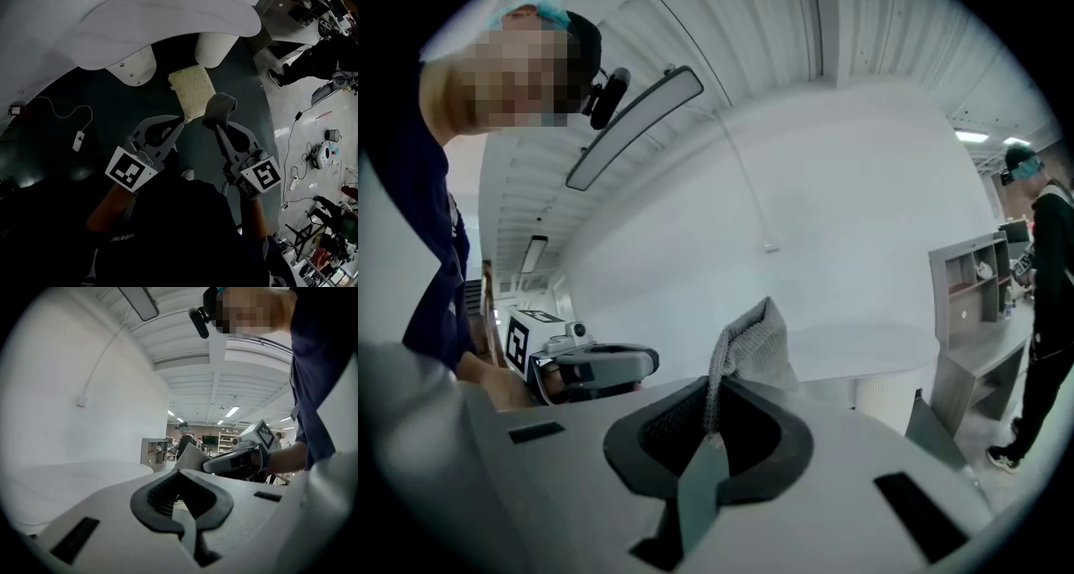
Prompt: please estimate depth for the cloth located at <750, 343>
Give it in m.
Response: 0.12

Prompt: Looking at this photo, what's the depth of the spot at pixel <624, 308> in m?
Response: 1.75

Prompt: camera to the spot at pixel <762, 155> distance pls
Give it in m.
Response: 0.98

Prompt: Do you think the spot at pixel <641, 236> or the spot at pixel <715, 397> is closer to the camera?
Response: spot at pixel <715, 397>

Prompt: The spot at pixel <717, 260> is how far from the cloth located at <750, 343> in m?
Response: 1.13

Prompt: Is the camera more than 4 meters away from the spot at pixel <582, 321>? Write 1 for yes and 0 for no.
Response: 0

